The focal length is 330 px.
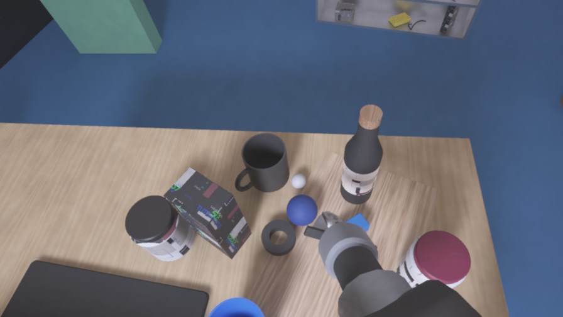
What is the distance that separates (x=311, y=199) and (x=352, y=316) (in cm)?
32.0

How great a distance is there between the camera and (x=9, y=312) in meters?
0.574

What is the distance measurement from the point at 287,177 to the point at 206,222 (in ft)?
0.773

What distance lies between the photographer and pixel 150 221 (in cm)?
53.2

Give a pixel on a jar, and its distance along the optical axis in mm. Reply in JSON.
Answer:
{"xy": [435, 260], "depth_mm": 446}

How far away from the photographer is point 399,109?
171.1cm

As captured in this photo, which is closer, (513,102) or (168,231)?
(168,231)

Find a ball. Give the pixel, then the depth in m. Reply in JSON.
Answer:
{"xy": [298, 180], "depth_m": 0.638}

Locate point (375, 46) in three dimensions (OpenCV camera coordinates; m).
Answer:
(0.559, -0.667, 1.982)

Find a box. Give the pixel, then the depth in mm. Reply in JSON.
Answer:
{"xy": [210, 211], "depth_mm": 472}

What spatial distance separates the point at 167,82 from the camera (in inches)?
78.38

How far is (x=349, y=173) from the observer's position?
1.809ft

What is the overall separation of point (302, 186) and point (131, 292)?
35.4 cm

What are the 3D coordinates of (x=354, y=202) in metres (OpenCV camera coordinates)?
(0.137, 0.082, 0.624)

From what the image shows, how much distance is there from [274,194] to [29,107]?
6.665 ft

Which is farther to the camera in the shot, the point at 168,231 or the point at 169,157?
the point at 169,157

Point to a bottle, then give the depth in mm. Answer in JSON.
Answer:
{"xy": [362, 157], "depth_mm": 504}

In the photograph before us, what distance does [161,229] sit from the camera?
52.2cm

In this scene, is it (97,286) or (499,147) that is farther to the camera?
(499,147)

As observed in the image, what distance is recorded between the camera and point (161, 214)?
0.536m

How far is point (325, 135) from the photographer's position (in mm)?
724
